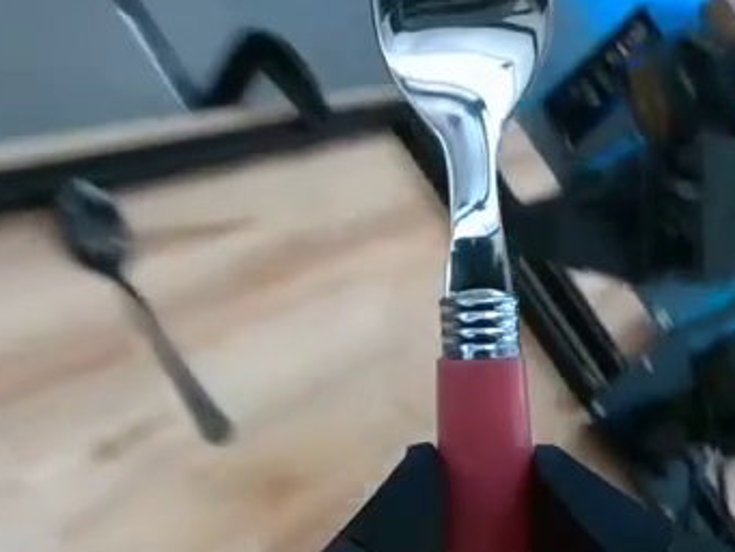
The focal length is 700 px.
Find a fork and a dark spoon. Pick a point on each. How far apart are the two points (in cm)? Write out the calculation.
Fork: at (462, 14), depth ≈ 9.9 cm
Dark spoon: at (93, 225), depth ≈ 40.5 cm
Offset in the image plane ≈ 19.9 cm
Depth offset = 40.5 - 9.9 = 30.6 cm
Distance = √(offset in the image plane² + depth offset²) = √(19.9² + 30.6²) = 36.5 cm
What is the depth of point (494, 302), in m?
0.10
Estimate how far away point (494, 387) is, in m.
0.10
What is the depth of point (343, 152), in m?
0.58
